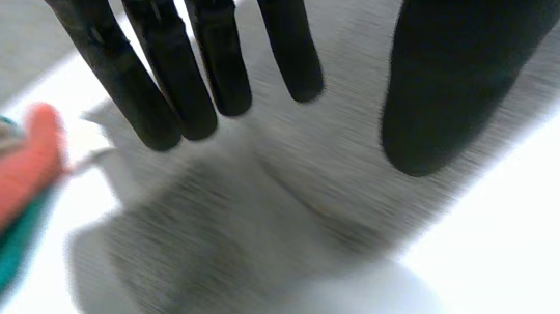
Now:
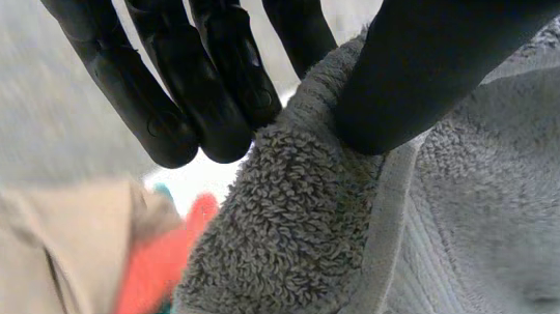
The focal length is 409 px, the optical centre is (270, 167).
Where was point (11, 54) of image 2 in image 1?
out of view
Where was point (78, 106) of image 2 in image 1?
out of view
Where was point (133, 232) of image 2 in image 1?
out of view
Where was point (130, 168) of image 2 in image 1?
out of view
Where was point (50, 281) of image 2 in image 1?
out of view
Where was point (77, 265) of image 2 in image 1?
out of view
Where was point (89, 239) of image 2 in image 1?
out of view
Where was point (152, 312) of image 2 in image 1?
out of view
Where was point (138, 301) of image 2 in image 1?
out of view
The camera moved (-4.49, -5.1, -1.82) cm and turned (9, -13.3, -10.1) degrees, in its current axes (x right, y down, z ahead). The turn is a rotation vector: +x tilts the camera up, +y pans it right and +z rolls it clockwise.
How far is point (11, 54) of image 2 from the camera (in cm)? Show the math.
In image 1: out of view, so can't triangulate
Estimated depth ≈ 56.7 cm
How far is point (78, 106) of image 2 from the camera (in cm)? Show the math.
In image 1: out of view, so can't triangulate
Estimated depth ≈ 62.8 cm
